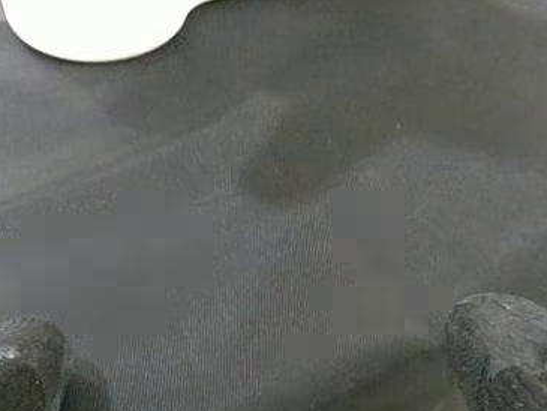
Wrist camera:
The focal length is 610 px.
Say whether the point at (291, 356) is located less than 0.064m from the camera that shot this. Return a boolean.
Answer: False
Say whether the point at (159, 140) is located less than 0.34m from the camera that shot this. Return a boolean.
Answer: True
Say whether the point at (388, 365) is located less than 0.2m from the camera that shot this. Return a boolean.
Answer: True
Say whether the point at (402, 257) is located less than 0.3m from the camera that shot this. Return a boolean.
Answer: True
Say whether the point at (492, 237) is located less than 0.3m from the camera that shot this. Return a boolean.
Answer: True
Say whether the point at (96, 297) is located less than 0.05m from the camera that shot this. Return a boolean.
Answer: False
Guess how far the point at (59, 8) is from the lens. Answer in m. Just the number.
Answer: 0.177
